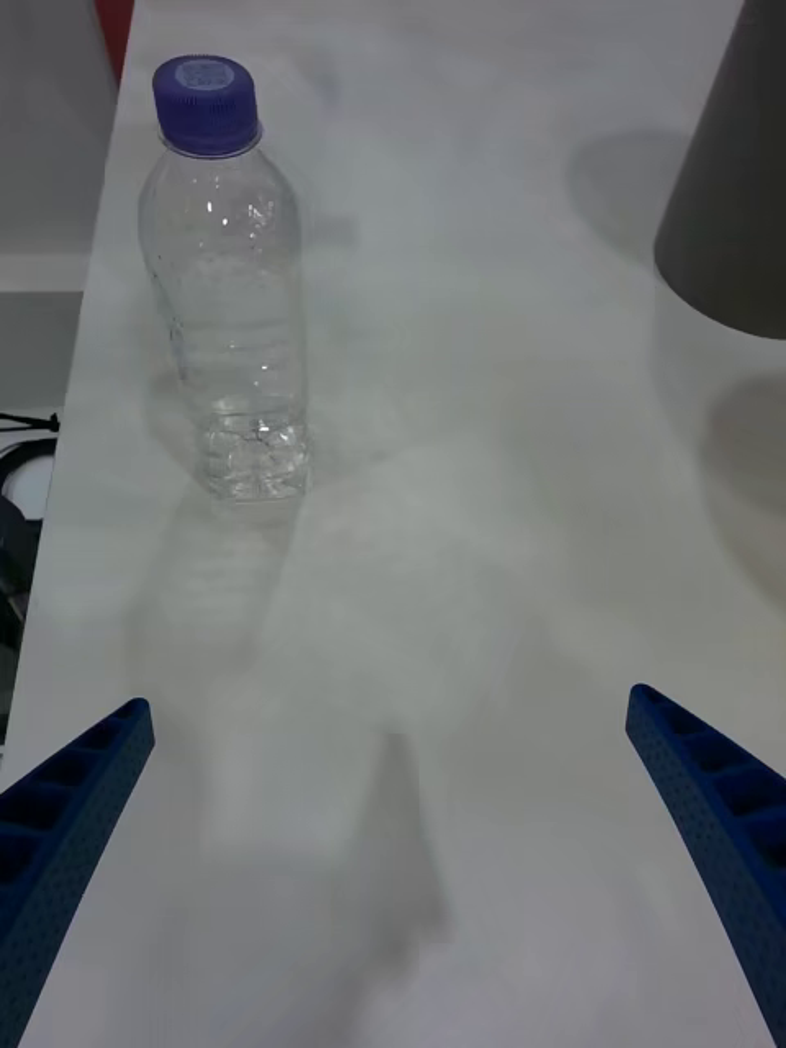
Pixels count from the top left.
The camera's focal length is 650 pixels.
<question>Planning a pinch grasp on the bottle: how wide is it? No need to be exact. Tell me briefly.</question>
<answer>Somewhere near 2 inches.</answer>
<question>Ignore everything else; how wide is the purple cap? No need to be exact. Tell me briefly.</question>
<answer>1 inch</answer>
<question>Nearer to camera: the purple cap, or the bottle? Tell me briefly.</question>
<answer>The purple cap, I think.</answer>
